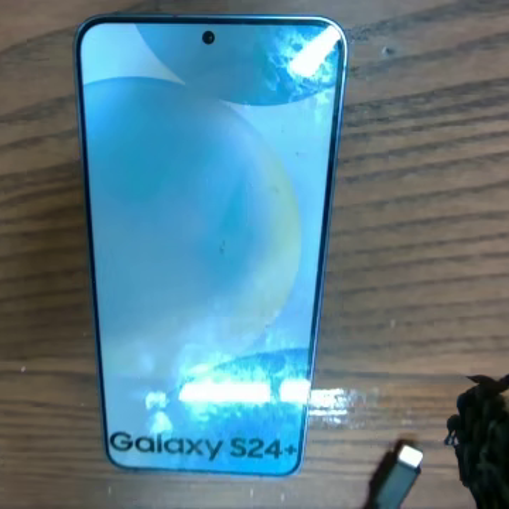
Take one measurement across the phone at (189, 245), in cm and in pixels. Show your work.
Real span ≈ 7.4 cm
Endpoints: (89, 245), (325, 245)
Span in the image = 325 - 89 = 236 px
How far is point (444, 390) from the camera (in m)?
0.169
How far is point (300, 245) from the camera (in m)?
0.143
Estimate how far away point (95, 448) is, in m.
0.185
